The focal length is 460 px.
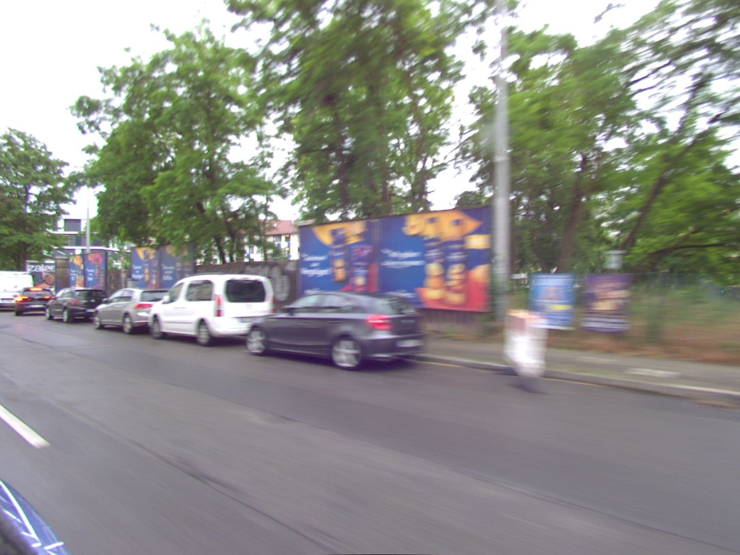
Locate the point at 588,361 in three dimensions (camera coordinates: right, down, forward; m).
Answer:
(4.29, 1.60, 8.93)

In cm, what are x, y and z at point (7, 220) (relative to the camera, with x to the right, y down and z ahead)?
(-3440, -527, 4471)

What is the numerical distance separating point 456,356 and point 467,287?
230 centimetres

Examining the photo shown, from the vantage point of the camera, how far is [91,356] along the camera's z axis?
11946mm

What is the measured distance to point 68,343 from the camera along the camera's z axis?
15.1 m

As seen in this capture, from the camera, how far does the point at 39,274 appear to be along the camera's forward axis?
141 ft

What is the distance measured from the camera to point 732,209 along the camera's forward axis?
17.2 m

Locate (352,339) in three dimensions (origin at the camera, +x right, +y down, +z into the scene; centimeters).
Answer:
(-30, 104, 800)

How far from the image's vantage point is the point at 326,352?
8.45 metres

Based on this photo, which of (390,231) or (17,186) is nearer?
(390,231)

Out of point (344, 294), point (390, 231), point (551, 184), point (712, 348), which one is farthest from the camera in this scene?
point (551, 184)

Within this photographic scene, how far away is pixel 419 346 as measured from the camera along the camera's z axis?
824 cm

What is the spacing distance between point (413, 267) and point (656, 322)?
5.91m

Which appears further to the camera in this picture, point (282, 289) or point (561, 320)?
point (282, 289)

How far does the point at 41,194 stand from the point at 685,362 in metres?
55.7

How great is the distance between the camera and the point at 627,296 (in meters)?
9.02

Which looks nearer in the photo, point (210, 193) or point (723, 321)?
point (723, 321)

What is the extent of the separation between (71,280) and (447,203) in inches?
1067

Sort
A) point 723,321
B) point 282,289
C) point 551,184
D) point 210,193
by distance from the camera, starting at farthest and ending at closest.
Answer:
point 551,184 > point 210,193 > point 282,289 > point 723,321

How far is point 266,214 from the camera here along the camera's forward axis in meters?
18.7

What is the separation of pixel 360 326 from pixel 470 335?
440 centimetres

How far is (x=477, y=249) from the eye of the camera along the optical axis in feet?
37.1

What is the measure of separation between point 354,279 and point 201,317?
15.3 ft
